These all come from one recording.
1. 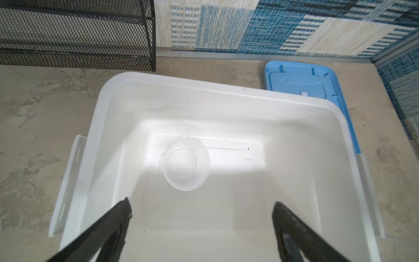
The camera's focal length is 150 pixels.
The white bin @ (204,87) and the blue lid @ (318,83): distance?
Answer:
0.443 meters
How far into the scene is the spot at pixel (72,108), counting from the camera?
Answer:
0.316 meters
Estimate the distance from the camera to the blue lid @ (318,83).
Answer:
0.445 meters
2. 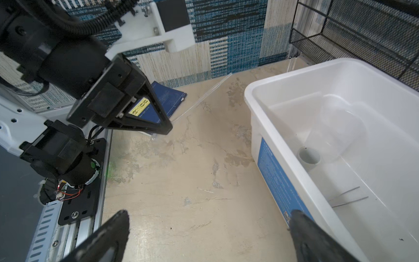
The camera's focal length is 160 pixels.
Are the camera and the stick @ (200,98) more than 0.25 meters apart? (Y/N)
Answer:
Y
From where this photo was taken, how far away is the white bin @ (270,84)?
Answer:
0.291 meters
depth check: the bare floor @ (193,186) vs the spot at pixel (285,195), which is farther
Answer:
the bare floor @ (193,186)
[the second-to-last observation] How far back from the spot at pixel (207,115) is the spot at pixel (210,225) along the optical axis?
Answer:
0.049 meters
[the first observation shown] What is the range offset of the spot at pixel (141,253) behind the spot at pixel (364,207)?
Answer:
0.092 meters
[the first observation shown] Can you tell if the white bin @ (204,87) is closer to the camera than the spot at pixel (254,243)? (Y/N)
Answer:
Y
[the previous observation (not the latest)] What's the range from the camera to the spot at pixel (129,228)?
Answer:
0.275 meters
